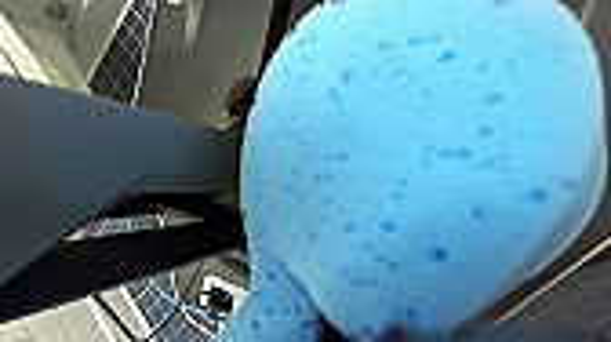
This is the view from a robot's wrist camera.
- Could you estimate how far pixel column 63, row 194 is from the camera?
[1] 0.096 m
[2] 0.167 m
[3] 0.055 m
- 1
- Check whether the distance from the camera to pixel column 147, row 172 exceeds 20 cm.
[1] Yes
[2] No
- 2
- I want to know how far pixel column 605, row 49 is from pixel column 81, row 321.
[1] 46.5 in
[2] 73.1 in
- 1
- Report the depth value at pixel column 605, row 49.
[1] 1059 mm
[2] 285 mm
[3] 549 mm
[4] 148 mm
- 2
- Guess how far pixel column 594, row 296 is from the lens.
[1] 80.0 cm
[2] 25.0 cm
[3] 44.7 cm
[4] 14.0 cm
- 3
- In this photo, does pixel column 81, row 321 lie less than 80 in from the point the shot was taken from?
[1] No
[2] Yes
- 2
